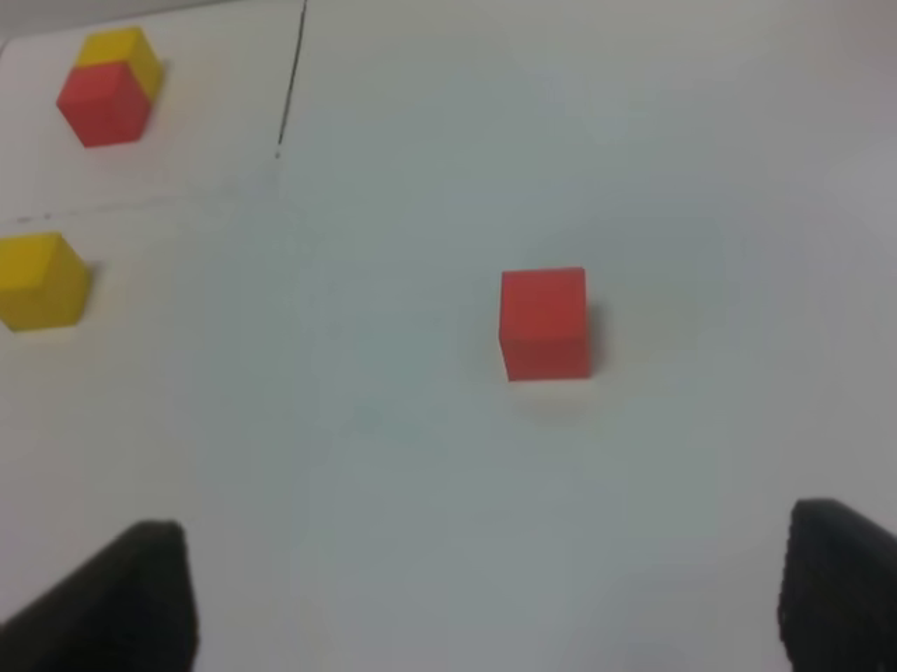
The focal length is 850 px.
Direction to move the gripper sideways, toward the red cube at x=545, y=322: right.
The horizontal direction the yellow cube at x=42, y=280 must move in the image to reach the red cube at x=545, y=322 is right.
